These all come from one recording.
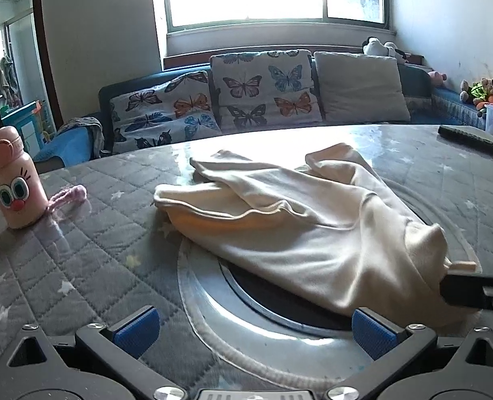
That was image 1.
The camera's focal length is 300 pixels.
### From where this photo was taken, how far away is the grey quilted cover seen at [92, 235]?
It's 32.6 centimeters away.

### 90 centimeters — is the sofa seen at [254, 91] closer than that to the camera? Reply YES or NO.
NO

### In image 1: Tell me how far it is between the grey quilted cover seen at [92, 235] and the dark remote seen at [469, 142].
That's roughly 71.5 centimeters.

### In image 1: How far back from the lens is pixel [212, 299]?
Around 23.4 centimeters.

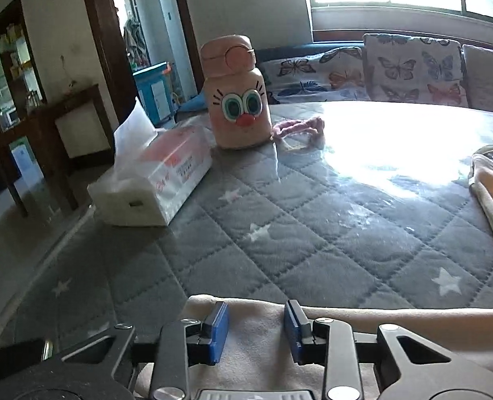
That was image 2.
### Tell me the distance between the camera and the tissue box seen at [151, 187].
About 25.1 centimeters.

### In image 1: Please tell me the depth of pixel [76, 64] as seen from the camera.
It's 163.8 centimeters away.

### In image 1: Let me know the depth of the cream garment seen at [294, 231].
About 28.9 centimeters from the camera.

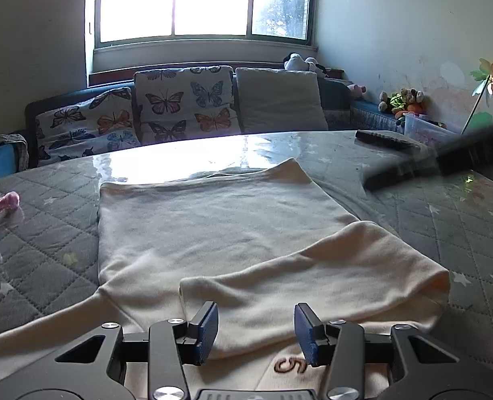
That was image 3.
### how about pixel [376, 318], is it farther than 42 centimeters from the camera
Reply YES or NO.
NO

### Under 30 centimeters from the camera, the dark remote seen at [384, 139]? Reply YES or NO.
NO

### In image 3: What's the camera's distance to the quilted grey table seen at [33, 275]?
The depth is 22.9 centimeters.

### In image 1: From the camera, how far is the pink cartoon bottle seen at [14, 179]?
Around 33.2 centimeters.

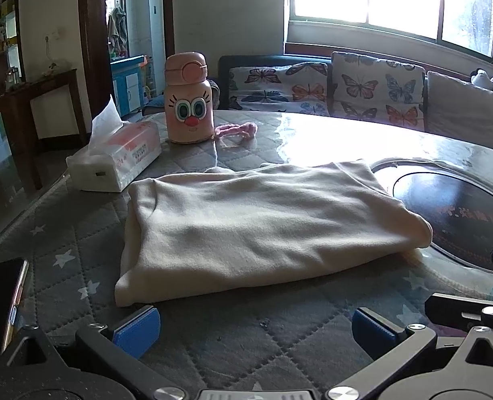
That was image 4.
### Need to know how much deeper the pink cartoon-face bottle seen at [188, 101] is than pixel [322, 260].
The pink cartoon-face bottle seen at [188, 101] sits 22.1 centimeters further back.

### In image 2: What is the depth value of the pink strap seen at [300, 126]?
Estimated at 39.2 centimeters.

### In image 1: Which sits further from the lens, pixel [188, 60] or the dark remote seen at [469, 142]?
Pixel [188, 60] is further away.

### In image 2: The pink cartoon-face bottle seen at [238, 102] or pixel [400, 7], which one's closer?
Pretty sure it's the pink cartoon-face bottle seen at [238, 102].

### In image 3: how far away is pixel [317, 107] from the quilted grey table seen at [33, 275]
~202.0 centimeters

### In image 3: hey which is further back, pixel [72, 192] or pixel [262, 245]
It would be pixel [72, 192].

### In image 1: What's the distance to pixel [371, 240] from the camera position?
Depth: 23.3 centimeters.

